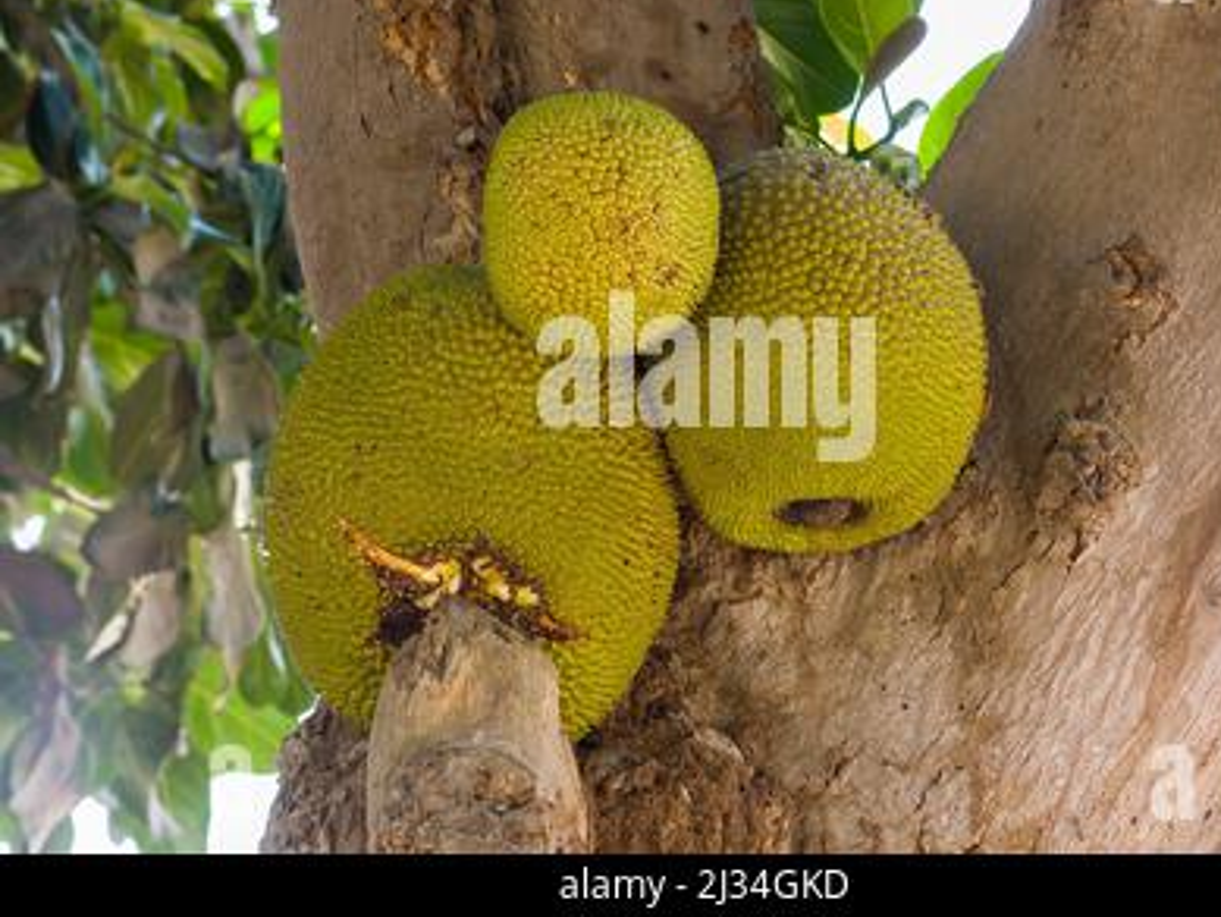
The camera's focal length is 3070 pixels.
Longest side of the cluster of fruit @ column 594, row 497 — how long?
Answer: About 0.5 m
will need to grip the jackfruit @ column 456, row 494, how wide is it
Answer: About 0.3 m
Where along the depth axis is the cluster of fruit @ column 594, row 497, counting from the camera?
Answer: About 2.2 m
